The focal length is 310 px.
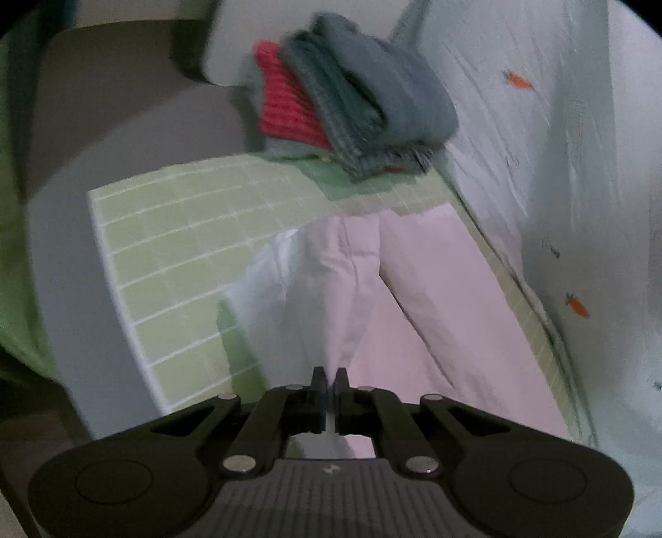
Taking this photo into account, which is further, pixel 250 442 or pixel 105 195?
pixel 105 195

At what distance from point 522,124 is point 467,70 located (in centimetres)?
15.5

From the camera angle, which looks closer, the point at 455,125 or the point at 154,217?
the point at 154,217

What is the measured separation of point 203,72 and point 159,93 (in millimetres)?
86

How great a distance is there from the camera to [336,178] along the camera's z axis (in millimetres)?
415

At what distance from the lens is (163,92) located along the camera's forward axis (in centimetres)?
32.9

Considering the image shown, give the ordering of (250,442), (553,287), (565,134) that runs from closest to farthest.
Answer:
(250,442)
(565,134)
(553,287)

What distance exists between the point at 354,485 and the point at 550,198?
2.123ft

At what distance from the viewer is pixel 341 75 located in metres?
0.30

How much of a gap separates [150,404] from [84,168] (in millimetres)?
274

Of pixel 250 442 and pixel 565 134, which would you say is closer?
pixel 250 442

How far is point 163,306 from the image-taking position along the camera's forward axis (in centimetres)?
24.4

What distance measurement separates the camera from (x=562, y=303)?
0.53 meters

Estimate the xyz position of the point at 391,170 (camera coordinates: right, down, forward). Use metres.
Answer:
(0.096, -0.225, 0.480)

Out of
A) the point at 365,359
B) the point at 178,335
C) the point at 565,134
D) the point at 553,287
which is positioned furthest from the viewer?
the point at 553,287

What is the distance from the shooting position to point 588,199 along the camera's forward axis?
16.03 inches

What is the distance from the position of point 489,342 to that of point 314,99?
1.437 feet

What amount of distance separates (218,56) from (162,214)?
0.30 metres

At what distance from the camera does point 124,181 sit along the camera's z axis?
0.26m

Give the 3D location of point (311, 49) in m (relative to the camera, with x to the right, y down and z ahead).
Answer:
(-0.030, -0.338, 0.305)

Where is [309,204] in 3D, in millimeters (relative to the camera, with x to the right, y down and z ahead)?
(-31, -124, 370)

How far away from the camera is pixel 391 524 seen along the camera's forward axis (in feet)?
0.14

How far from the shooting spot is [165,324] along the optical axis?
240 mm
